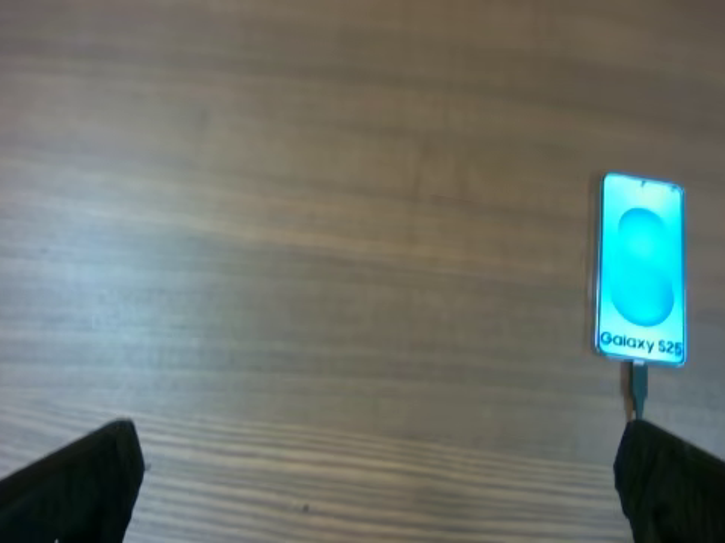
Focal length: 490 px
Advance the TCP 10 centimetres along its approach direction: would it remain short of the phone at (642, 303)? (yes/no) Yes.
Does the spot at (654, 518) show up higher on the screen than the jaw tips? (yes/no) No.
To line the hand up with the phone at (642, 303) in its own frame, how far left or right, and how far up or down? Right 197 millimetres, down 112 millimetres.
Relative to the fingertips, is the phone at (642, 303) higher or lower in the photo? Higher.
